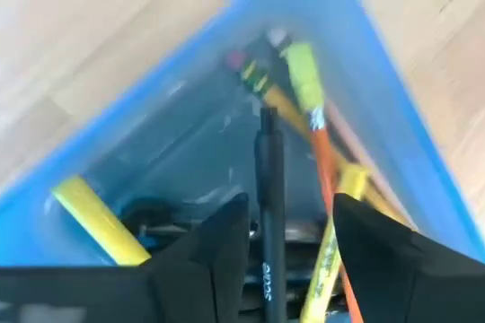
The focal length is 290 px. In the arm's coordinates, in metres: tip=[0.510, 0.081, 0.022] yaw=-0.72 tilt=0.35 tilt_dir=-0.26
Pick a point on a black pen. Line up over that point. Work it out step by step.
Black pen: at (271, 179)
Spot straight below the gripper: (275, 203)
Error right in the picture ≈ -0.002 m
Error up in the picture ≈ 0.009 m
Picture right, in the arm's axes = (cos(yaw), sin(yaw)) = (cos(-0.72), sin(-0.72)) = (0.752, -0.659)
Picture up, in the arm's axes = (-sin(yaw), cos(yaw)) = (0.659, 0.752)
Move = error right × picture right + error up × picture up = -0.002 × (0.752, -0.659) + 0.009 × (0.659, 0.752) = (0.004, 0.008) m
Target = tip + move = (0.510, 0.081) + (0.004, 0.008) = (0.514, 0.089) m
Length of the move = √(0.004² + 0.008²) = 0.009 m
Already lined up (within 0.02 m)? 0.009 < 0.02, so yes
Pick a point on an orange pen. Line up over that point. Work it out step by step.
Orange pen: at (325, 170)
Spot straight below the gripper: (275, 203)
Error right in the picture ≈ 0.023 m
Error up in the picture ≈ 0.011 m
Picture right, in the arm's axes = (cos(yaw), sin(yaw)) = (cos(-0.72), sin(-0.72)) = (0.752, -0.659)
Picture up, in the arm's axes = (-sin(yaw), cos(yaw)) = (0.659, 0.752)
Move = error right × picture right + error up × picture up = 0.023 × (0.752, -0.659) + 0.011 × (0.659, 0.752) = (0.025, -0.007) m
Target = tip + move = (0.510, 0.081) + (0.025, -0.007) = (0.535, 0.074) m
Length of the move = √(0.025² + (-0.007)²) = 0.026 m
Already lined up (within 0.02 m)? 0.026 ≥ 0.02, so no
